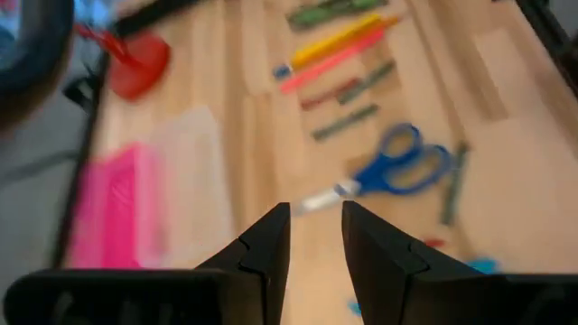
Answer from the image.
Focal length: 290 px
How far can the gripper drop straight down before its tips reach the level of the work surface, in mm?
216 millimeters
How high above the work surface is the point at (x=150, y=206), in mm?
23 millimeters
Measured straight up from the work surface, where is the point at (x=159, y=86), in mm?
0 millimeters
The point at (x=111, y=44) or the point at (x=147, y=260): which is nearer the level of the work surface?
The point at (x=147, y=260)
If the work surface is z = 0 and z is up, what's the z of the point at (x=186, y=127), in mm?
17 millimeters
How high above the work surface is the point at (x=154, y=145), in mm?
22 millimeters
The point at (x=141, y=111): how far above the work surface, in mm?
0 millimeters
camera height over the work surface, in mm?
319 millimeters
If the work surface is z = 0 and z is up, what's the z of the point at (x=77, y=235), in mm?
29 millimeters
